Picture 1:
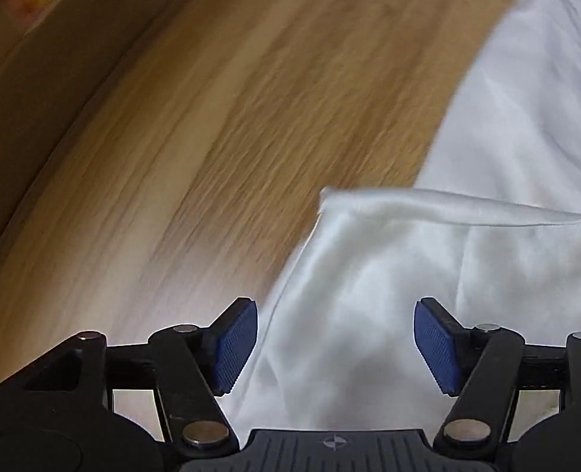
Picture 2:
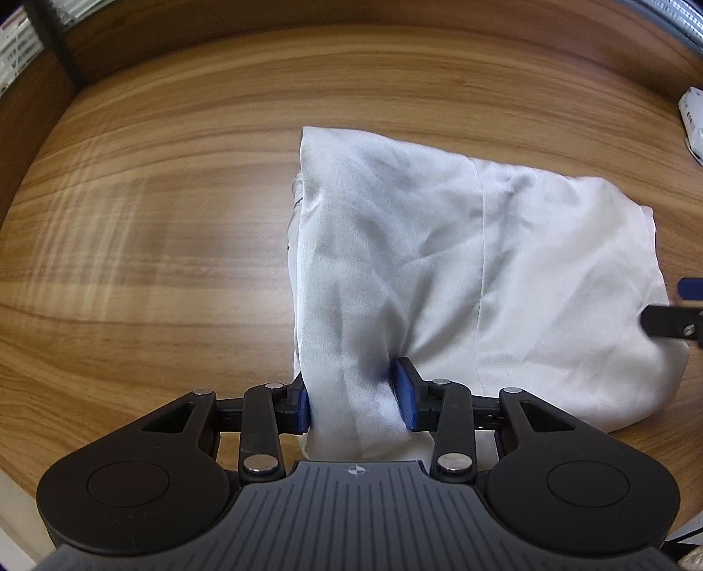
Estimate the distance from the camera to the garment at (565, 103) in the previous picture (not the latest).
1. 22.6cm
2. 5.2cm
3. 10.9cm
1. 22.6cm
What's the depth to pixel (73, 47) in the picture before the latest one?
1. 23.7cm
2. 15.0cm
1. 23.7cm
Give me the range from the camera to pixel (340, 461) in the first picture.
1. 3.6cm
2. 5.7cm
2. 5.7cm
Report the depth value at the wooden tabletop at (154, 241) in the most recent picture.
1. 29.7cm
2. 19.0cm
2. 19.0cm
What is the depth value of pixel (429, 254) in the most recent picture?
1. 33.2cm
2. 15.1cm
2. 15.1cm
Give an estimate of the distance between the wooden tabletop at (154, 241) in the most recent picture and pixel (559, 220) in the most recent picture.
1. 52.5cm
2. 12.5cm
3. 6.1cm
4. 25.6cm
4. 25.6cm
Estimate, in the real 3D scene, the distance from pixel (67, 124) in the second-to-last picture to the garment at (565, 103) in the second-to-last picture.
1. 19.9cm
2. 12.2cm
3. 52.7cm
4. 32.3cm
4. 32.3cm
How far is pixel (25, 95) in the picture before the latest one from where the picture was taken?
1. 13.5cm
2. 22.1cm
2. 22.1cm
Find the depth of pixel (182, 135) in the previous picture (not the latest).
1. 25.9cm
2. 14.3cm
1. 25.9cm
